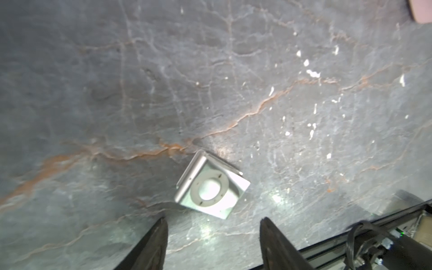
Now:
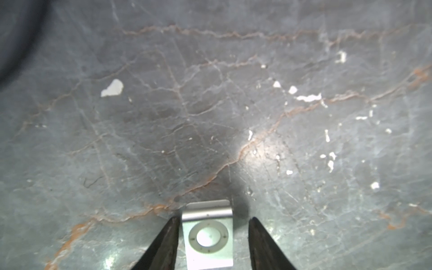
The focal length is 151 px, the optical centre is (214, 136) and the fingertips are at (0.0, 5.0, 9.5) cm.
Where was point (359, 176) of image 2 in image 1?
[323, 147]
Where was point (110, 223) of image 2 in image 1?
[107, 161]
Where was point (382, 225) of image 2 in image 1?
[325, 188]
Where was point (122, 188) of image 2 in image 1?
[139, 116]
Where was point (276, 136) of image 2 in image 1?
[287, 99]
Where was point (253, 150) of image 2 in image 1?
[270, 106]
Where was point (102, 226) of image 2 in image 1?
[95, 163]
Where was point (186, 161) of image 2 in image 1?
[216, 101]
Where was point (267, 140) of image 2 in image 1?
[281, 100]
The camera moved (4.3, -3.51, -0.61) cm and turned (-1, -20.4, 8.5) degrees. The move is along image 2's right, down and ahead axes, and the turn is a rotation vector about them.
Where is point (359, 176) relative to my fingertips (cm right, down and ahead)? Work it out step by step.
Same point in image 1: (323, 147)
Lens distortion: small
Corrected for the turn = (323, 147) rotated by (1, 20.4, -8.5) degrees = (440, 120)
Parallax in x = 440 - 359 = 81 px
Pixels from centre = 440 - 214 = 226 px
Depth = (focal length * move right - pixels from centre * move ahead) / parallax = (151 * 4.3 - 226 * (-0.61)) / 81 = (649.3 - (-137.86)) / 81 = 787.16 / 81 = 9.7 cm
Right of the camera: about 9.4 cm
Down from the camera: about 2.4 cm
From the fingertips = (right, down, depth) - fingertips = (9.4, 2.4, 9.7) - (0.0, 5.0, 9.5) = (9.4, -2.6, 0.2) cm
Would the fingertips close on that exact spot? no
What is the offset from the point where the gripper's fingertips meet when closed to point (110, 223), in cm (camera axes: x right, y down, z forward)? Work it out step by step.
Same point in image 1: (107, 161)
Lens distortion: small
Corrected for the turn = (107, 161) rotated by (1, 20.4, -8.5) degrees = (177, 164)
Parallax in x = 177 - 110 = 67 px
Pixels from centre = 177 - 214 = -37 px
Depth = (focal length * move right - pixels from centre * move ahead) / parallax = (151 * 4.3 - (-37) * (-0.61)) / 67 = (649.3 - 22.57) / 67 = 626.73 / 67 = 9.4 cm
Right of the camera: about -6.5 cm
Down from the camera: about 5.1 cm
From the fingertips = (right, down, depth) - fingertips = (-6.5, 5.1, 9.4) - (0.0, 5.0, 9.5) = (-6.5, 0.1, -0.1) cm
Would the fingertips close on that exact spot? no
